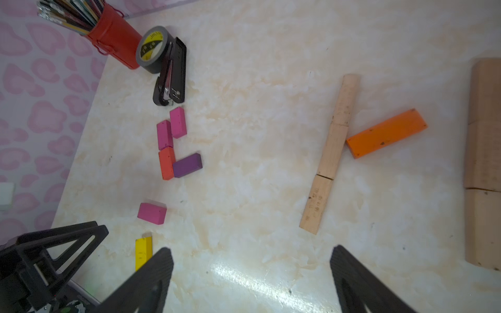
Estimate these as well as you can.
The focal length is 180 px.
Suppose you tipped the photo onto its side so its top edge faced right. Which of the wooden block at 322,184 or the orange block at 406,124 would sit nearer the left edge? The wooden block
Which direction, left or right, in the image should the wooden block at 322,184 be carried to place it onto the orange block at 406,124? Right
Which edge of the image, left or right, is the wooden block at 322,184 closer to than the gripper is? Right
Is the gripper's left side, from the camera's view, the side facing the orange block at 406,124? No
